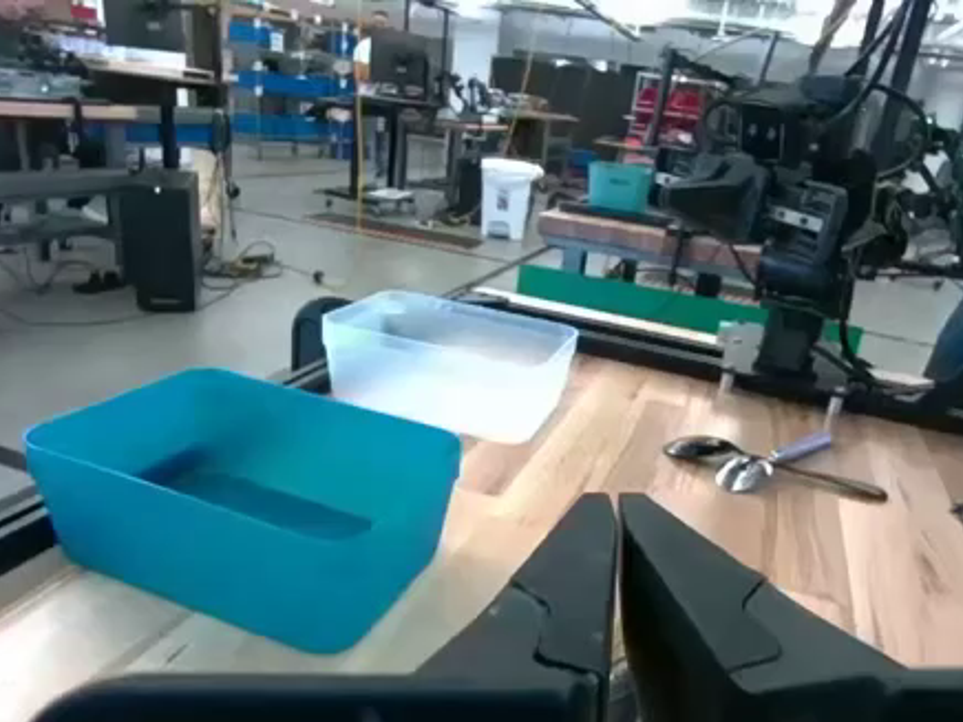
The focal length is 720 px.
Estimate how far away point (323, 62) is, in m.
4.717
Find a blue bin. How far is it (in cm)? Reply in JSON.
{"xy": [246, 495], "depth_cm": 43.8}
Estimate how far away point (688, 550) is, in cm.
8.3
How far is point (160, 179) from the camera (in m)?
3.210
